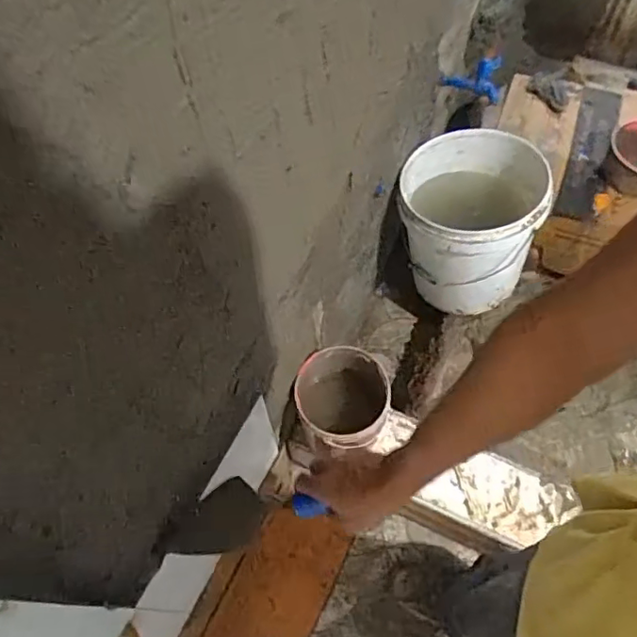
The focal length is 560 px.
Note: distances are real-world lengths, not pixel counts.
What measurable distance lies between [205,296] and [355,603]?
0.864m

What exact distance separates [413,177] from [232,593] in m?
0.948

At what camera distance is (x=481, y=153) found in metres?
1.220

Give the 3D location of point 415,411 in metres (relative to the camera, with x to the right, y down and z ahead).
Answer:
(0.214, 0.205, 1.237)

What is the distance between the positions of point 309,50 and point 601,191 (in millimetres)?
913

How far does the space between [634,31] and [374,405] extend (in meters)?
1.481

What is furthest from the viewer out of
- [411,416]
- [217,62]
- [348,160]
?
[411,416]

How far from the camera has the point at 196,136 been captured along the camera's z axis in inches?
17.32

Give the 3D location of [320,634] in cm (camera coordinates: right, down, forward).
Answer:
(0.5, 64.6, 114.3)

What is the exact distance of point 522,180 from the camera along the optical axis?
1255mm

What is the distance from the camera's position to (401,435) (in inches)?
46.25

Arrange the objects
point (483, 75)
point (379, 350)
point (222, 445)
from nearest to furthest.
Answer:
point (222, 445)
point (483, 75)
point (379, 350)

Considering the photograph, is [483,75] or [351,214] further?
[483,75]

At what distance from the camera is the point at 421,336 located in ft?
4.622

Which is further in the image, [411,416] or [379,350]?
[379,350]

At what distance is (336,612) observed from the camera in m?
1.166

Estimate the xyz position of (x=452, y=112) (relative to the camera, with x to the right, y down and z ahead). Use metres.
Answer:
(0.345, -0.528, 1.436)

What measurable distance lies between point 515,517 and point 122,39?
3.458 ft

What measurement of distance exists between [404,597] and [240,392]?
2.315 ft

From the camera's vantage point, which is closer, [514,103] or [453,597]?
[453,597]

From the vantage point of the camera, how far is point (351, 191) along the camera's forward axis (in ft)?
2.978

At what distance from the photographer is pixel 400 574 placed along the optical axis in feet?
3.906

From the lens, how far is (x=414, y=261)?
1.278m
